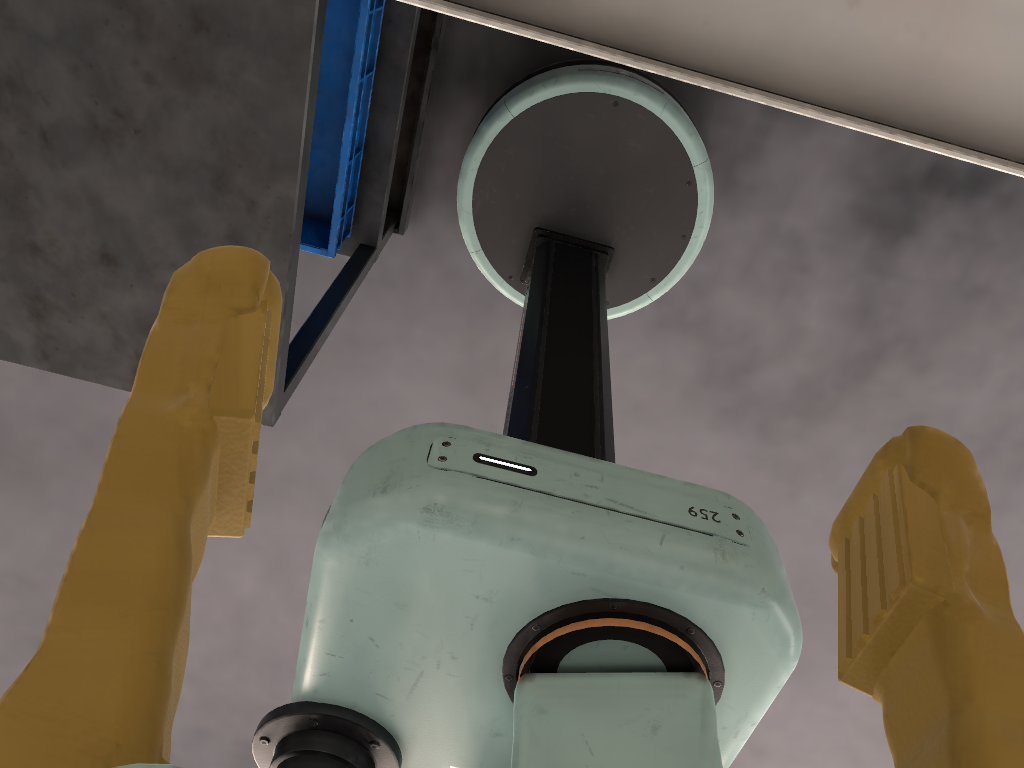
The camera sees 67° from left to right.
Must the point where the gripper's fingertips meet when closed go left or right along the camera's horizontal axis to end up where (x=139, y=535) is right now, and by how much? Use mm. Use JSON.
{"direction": "left", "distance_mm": 47}

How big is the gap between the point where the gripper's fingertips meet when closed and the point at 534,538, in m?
0.25

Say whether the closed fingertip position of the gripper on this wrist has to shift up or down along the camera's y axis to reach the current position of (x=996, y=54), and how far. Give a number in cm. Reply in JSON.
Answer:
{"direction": "up", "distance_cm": 18.7}

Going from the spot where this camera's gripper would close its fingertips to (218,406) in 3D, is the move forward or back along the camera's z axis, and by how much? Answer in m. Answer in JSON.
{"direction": "back", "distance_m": 0.041}

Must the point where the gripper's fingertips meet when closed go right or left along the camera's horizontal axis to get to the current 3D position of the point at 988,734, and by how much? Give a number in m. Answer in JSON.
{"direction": "right", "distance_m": 0.040}

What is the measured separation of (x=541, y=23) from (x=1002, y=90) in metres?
0.26

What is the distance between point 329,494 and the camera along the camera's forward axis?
1897mm

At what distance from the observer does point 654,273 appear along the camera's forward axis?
1.33 meters

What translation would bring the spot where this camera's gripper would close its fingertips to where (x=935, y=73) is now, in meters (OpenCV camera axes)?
(0.228, -0.179, 0.304)

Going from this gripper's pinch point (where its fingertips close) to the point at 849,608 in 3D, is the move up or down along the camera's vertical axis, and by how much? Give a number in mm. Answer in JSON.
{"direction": "down", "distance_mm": 30}

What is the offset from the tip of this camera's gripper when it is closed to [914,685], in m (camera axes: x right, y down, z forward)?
(0.040, 0.034, -0.038)

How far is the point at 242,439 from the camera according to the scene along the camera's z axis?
9.7cm

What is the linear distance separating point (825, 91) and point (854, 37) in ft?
0.10

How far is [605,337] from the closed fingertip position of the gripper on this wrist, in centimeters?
93.6

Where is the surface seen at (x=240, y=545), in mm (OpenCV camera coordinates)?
(-700, 417, 2008)

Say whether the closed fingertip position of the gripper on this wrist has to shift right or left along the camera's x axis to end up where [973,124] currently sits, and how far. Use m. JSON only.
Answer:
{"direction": "right", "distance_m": 0.256}

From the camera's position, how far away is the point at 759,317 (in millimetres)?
1570

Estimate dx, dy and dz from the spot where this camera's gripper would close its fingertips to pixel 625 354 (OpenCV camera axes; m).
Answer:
(0.228, -0.066, 1.502)

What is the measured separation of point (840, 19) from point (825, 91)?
1.48 inches

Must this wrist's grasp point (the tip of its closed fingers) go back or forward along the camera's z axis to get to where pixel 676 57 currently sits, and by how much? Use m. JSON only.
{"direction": "forward", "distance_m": 0.309}
